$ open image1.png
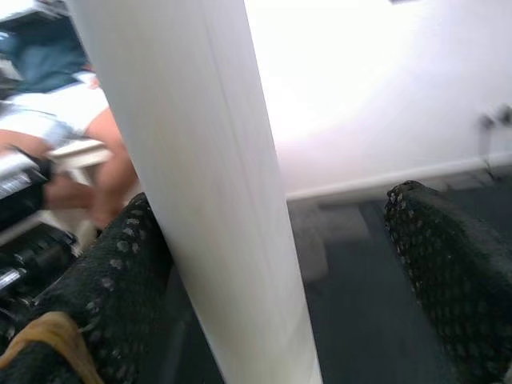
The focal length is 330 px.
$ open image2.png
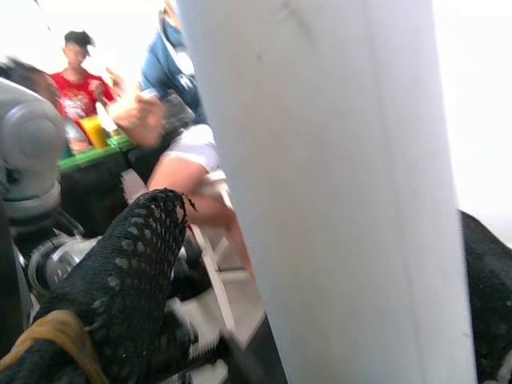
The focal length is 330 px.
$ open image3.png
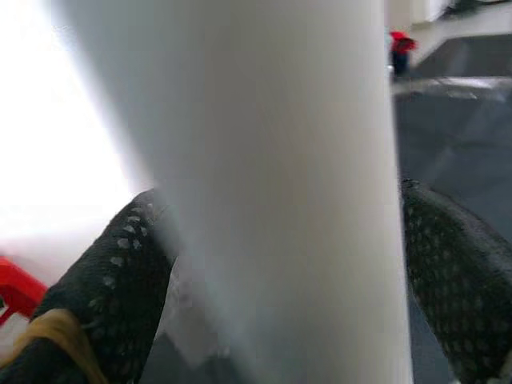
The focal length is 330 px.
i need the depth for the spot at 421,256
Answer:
Close to 73 millimeters.
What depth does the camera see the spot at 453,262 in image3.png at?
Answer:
Depth: 63 millimeters.
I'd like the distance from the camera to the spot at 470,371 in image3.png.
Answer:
Estimated at 62 millimeters.
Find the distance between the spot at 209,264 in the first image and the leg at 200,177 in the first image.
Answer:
About 22 millimeters, straight-line.
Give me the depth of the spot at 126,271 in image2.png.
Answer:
I'd estimate 61 millimeters.
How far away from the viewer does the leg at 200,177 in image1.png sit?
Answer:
I'd say 63 millimeters.
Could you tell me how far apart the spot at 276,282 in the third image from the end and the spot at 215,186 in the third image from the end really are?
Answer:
I'd say 26 millimeters.
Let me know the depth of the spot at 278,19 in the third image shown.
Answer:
About 47 millimeters from the camera.
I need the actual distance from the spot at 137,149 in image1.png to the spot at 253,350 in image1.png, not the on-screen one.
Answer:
The distance is about 56 millimeters.
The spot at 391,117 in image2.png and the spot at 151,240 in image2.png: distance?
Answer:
53 millimeters or so.
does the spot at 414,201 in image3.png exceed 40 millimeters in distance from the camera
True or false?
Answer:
True.
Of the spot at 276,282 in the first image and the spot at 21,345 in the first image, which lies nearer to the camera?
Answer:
Should be the spot at 21,345 in the first image.
